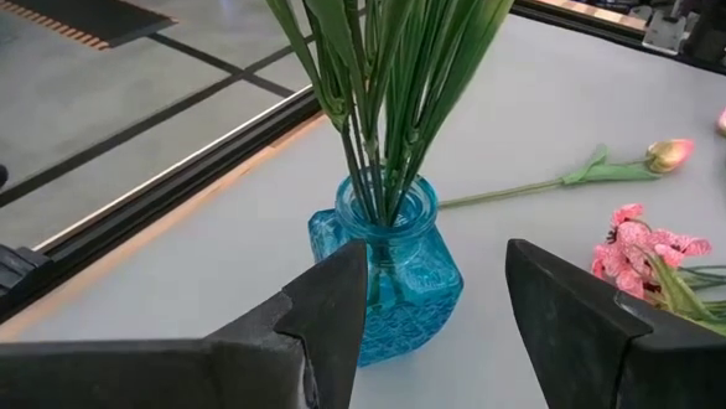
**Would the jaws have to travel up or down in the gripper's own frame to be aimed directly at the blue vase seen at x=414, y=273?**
Down

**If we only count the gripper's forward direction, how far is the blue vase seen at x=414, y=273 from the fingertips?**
About 72mm

